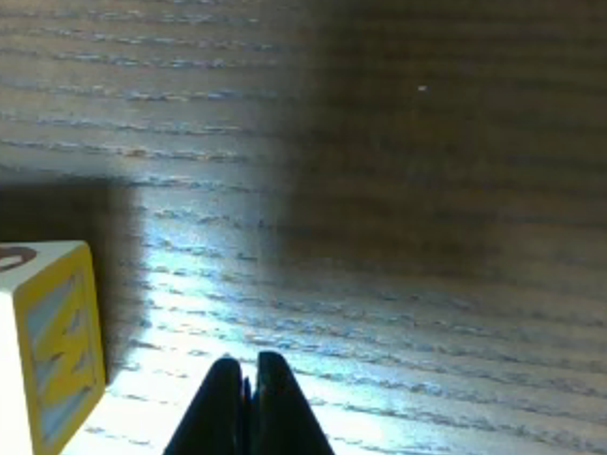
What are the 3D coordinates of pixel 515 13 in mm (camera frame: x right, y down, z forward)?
(33, -34, 111)

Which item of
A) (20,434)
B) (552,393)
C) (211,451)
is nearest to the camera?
(211,451)

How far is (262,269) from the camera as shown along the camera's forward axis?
123 mm

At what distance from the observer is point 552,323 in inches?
4.75

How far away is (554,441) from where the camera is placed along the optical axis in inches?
4.92

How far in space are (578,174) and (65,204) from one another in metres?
0.088

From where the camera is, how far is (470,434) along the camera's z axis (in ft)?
0.414

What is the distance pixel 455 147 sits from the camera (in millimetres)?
116

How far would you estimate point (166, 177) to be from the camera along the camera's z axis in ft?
0.397

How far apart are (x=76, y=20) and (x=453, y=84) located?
6.5 centimetres

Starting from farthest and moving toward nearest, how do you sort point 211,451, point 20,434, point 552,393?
1. point 552,393
2. point 20,434
3. point 211,451

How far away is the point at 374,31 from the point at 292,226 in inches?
1.40

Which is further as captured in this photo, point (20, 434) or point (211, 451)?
point (20, 434)

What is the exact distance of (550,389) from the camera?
123mm

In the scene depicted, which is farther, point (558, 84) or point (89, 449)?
point (89, 449)

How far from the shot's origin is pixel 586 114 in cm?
11.3

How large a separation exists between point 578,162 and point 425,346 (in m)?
0.039

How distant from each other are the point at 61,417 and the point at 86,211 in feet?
0.116

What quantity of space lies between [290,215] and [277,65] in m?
0.026

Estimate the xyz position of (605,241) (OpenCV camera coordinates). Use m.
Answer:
(0.048, 0.002, 0.117)

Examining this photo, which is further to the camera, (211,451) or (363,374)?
(363,374)

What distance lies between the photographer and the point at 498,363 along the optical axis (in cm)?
12.3

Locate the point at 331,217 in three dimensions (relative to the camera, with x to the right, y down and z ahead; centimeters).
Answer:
(0.4, -0.2, 12.0)
